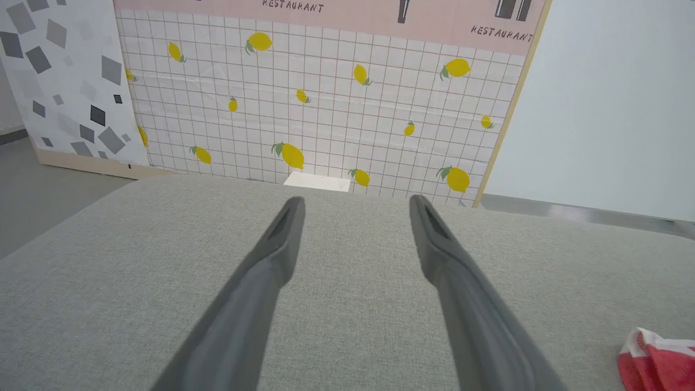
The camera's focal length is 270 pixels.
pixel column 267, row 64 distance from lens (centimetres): 73.3
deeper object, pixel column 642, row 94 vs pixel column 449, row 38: pixel column 642, row 94
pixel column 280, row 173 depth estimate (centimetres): 88.4
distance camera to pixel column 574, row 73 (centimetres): 81.2
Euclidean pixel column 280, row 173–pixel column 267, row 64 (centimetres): 33.0
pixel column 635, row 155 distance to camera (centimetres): 90.8
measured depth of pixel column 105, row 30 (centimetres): 71.6
